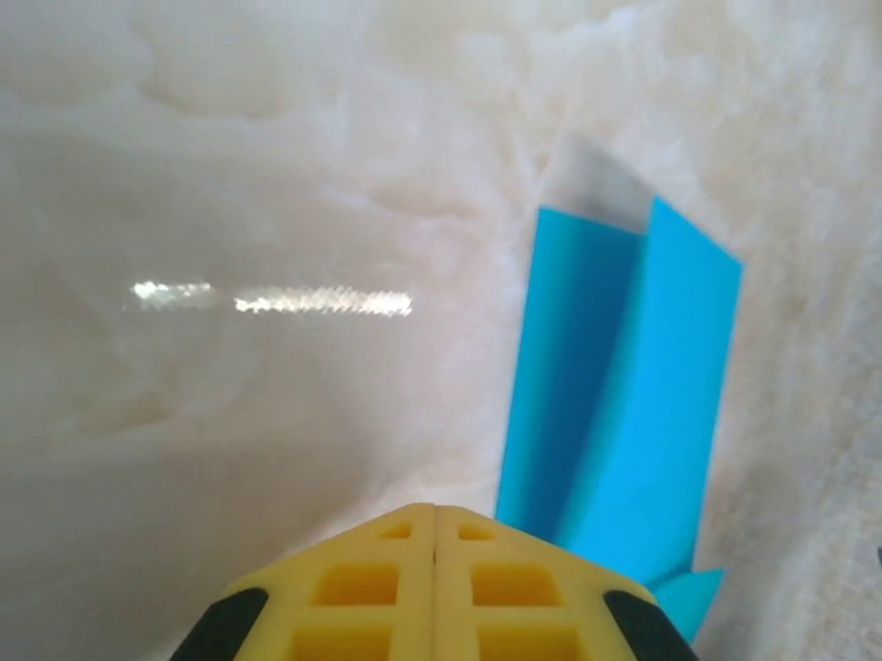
the blue paper located at (629, 316) gripper-relative location ... 5.1 cm to the right, 1.3 cm up and 6.3 cm forward
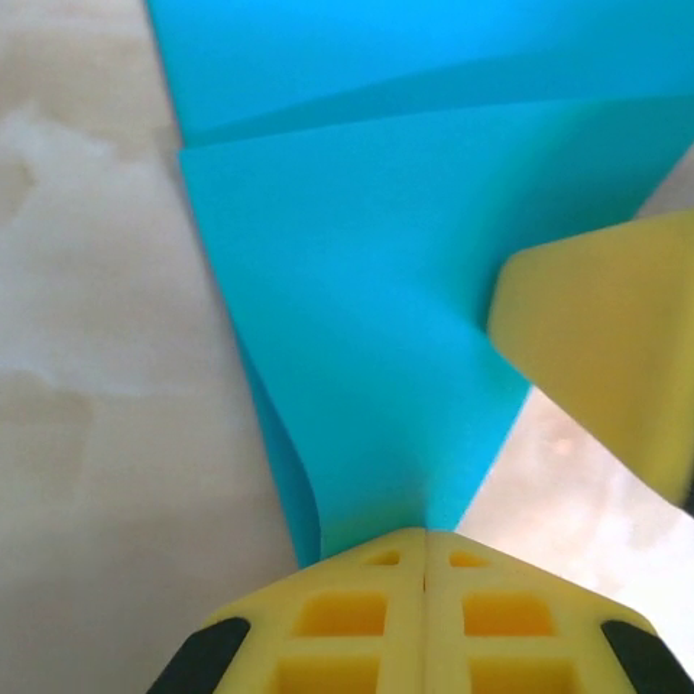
the blue paper located at (399, 145) gripper-relative location ... 0.4 cm to the left, 6.3 cm up and 1.5 cm forward
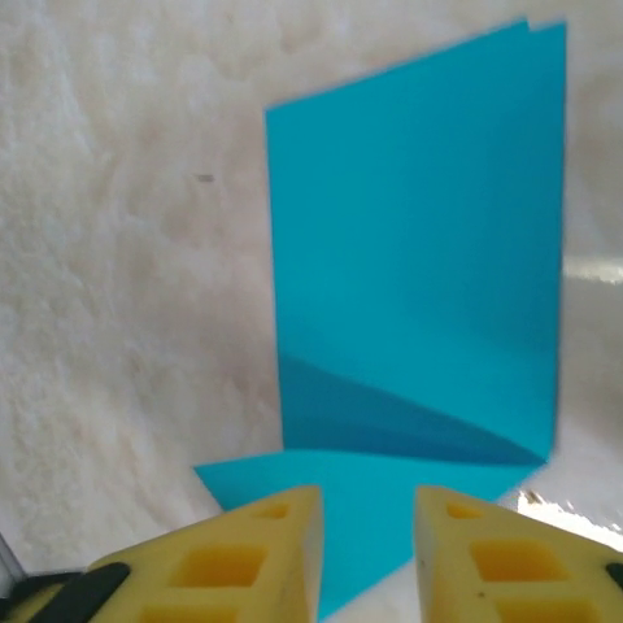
the paper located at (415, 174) gripper-relative location ... 1.2 cm to the right, 4.8 cm up and 6.7 cm forward
